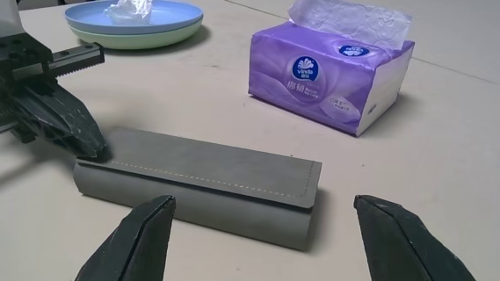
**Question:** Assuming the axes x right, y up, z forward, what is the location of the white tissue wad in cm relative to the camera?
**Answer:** (13.0, 13.6, 30.1)

